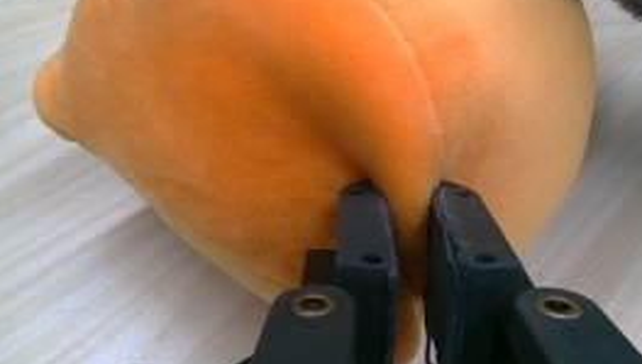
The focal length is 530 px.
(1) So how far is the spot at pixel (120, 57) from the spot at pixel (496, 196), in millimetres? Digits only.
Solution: 76
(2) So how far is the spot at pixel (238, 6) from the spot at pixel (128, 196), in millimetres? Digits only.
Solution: 114
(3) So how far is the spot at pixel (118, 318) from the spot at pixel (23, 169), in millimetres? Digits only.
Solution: 68
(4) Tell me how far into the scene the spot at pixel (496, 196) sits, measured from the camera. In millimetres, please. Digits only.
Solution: 104
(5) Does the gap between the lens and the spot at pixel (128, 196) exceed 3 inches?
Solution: yes
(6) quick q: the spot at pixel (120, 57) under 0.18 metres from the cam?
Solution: yes
